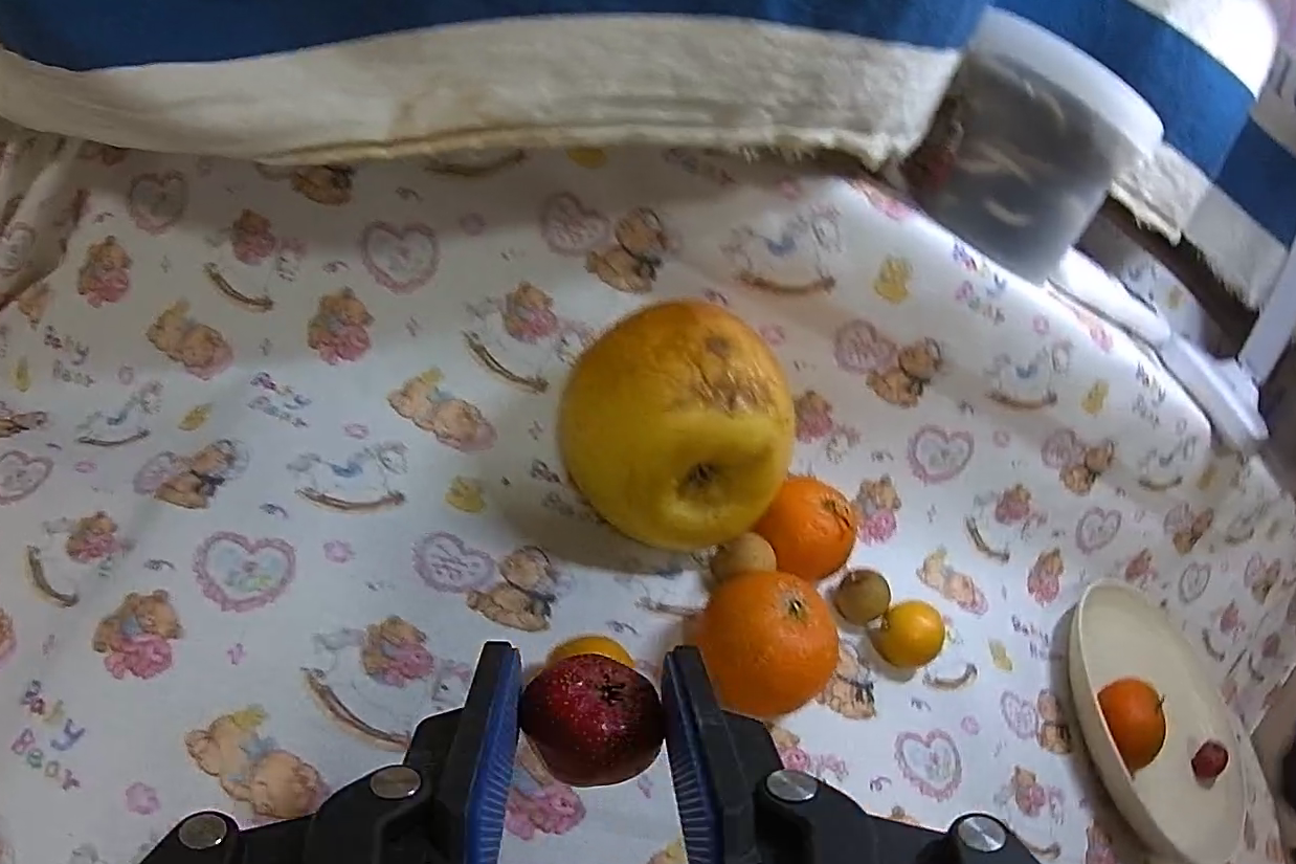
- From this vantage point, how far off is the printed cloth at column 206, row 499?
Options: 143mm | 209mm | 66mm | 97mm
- 209mm
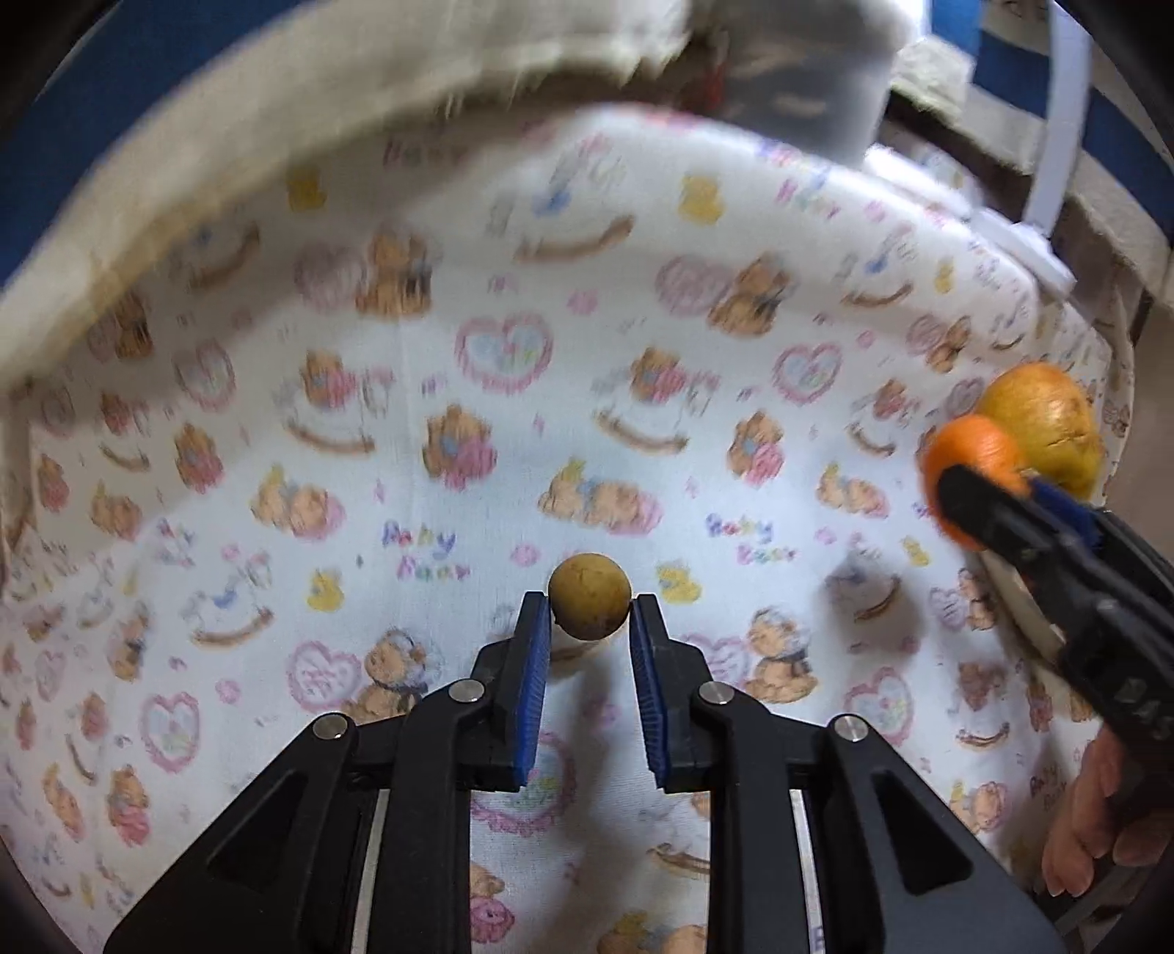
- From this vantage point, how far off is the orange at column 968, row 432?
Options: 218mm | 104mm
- 104mm
